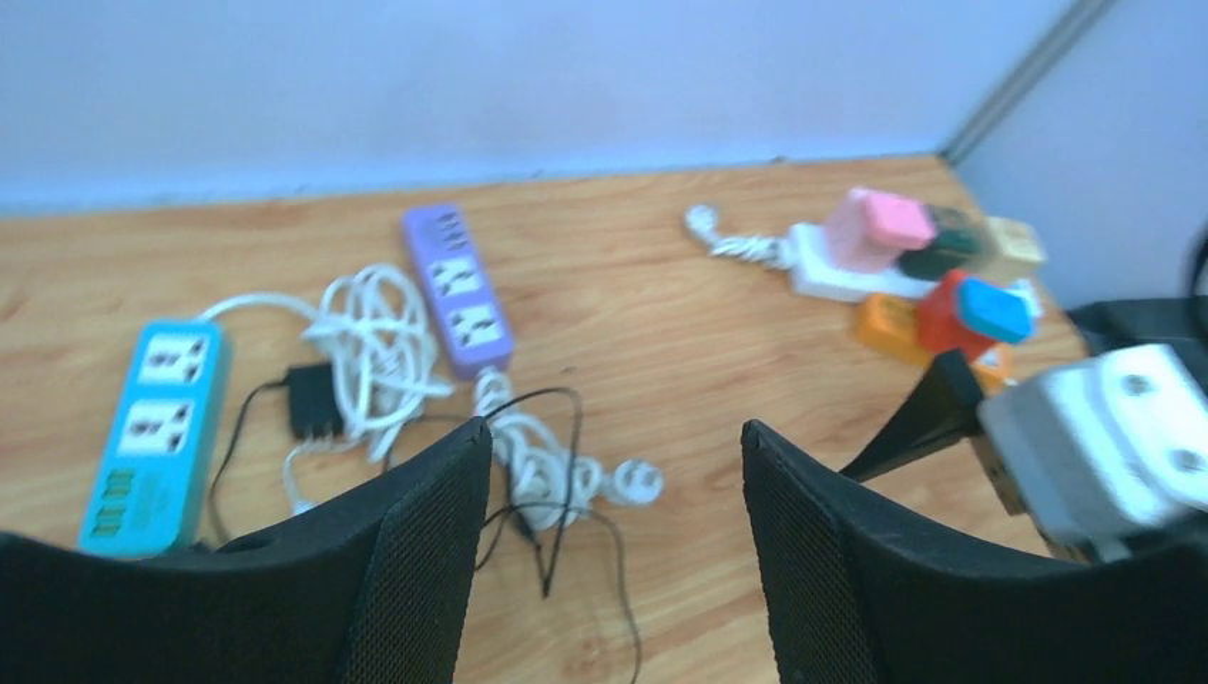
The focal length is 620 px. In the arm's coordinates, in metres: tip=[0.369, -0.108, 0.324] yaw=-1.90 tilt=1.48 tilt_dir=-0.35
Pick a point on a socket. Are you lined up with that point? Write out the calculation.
Socket: pixel (148, 490)
Where the gripper would land, going straight down: (498, 641)
Offset right in the picture ≈ -0.219 m
Offset up in the picture ≈ 0.062 m
Picture right, in the arm's axes = (cos(yaw), sin(yaw)) = (cos(-1.90), sin(-1.90)) = (-0.323, -0.946)
Picture up, in the arm's axes = (-sin(yaw), cos(yaw)) = (0.946, -0.323)
Move = offset right × picture right + offset up × picture up = -0.219 × (-0.323, -0.946) + 0.062 × (0.946, -0.323) = (0.129, 0.187) m
Goal = tip + move = (0.369, -0.108) + (0.129, 0.187) = (0.498, 0.079) m
Length of the move = √(0.129² + 0.187²) = 0.227 m
Lined up (within 0.02 m)? 0.227 ≥ 0.02, so no
